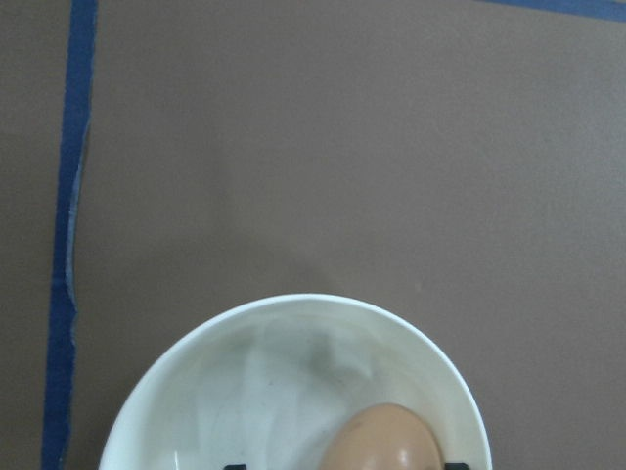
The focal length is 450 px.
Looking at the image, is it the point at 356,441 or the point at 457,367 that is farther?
the point at 457,367

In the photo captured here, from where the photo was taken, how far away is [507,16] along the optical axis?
210 mm

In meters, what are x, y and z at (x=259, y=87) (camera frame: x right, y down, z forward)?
(-0.022, -0.062, 0.187)

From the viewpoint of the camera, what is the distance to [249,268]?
0.183 meters

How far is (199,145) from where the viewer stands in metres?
0.182

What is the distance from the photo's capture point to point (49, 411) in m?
0.167

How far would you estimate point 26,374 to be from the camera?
167 millimetres

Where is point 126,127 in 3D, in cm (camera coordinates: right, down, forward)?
(-7.3, -4.3, 17.7)

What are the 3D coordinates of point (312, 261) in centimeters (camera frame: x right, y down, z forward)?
(0.0, 1.0, 18.8)

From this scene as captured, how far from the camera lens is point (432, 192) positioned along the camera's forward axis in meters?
0.198

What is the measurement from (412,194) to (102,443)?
0.157m

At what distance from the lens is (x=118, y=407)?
0.564 feet

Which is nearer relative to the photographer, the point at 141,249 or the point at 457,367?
the point at 141,249

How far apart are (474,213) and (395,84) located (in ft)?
0.218

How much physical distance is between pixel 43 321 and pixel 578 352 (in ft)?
0.741

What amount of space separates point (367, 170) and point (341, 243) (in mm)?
33

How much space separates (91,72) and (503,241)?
18.5 cm

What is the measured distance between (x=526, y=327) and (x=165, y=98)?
18.2 cm

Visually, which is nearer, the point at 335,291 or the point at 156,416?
the point at 156,416

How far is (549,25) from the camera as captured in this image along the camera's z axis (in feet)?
0.701

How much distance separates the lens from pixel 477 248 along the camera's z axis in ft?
0.659
